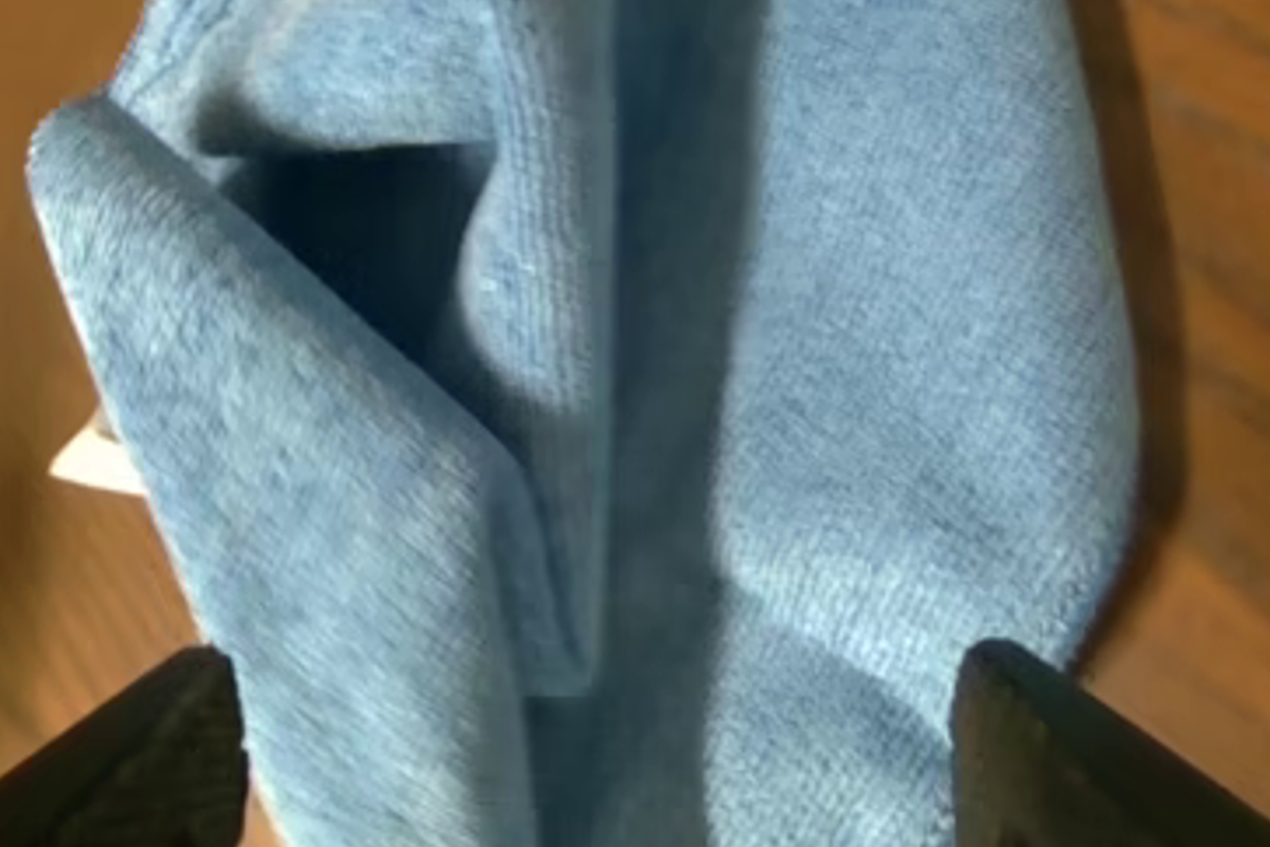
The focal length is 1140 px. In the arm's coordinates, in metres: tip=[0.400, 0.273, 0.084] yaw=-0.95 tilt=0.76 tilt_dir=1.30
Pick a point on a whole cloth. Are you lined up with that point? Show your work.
Whole cloth: at (572, 197)
Spot straight below the gripper: (887, 618)
Gap right in the image ≈ -0.038 m
Gap up in the image ≈ 0.063 m
Image right, in the arm's axes = (cos(yaw), sin(yaw)) = (cos(-0.95), sin(-0.95)) = (0.582, -0.813)
Image up, in the arm's axes = (-sin(yaw), cos(yaw)) = (0.813, 0.582)
Move = gap right × image right + gap up × image up = -0.038 × (0.582, -0.813) + 0.063 × (0.813, 0.582) = (0.029, 0.068) m
Target = tip + move = (0.400, 0.273) + (0.029, 0.068) = (0.429, 0.341) m
Length of the move = √(0.029² + 0.068²) = 0.074 m
Lined up (within 0.02 m)? 0.074 ≥ 0.02, so no
